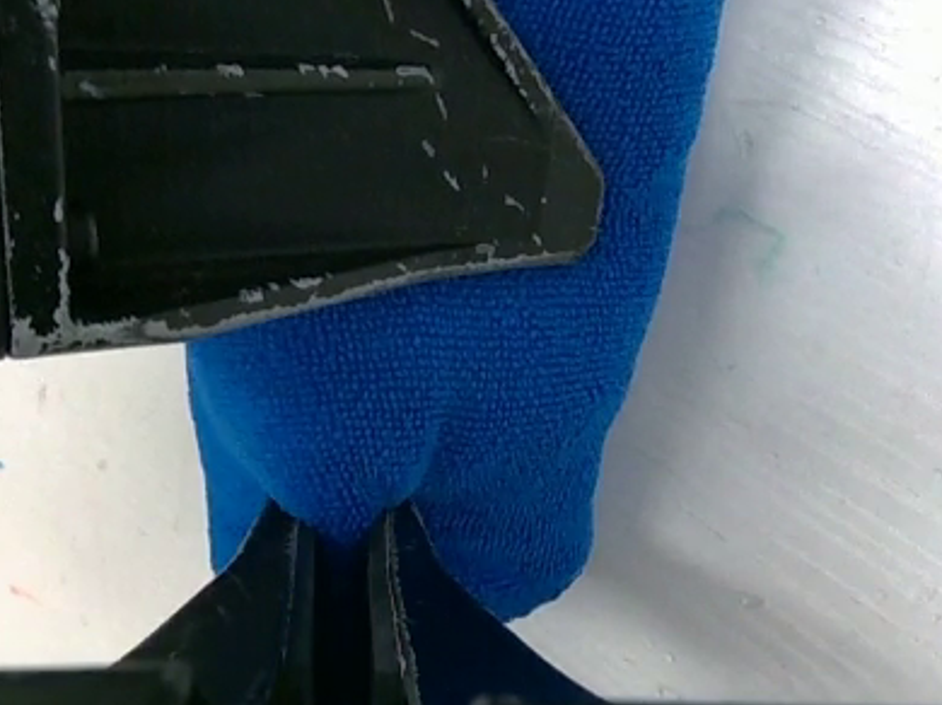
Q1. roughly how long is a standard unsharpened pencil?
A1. a standard new pencil is about 19 cm long, or roughly 7.5 inches.

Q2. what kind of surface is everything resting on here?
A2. it's a pale, whitish surface with some scuffs and faint coloured marks.

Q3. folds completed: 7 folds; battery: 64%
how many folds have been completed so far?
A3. 7 folds

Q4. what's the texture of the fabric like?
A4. small, bumpy terry-like loops

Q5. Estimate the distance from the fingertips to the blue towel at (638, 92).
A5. 7.5 cm.

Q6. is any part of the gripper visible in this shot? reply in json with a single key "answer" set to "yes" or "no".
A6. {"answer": "yes"}

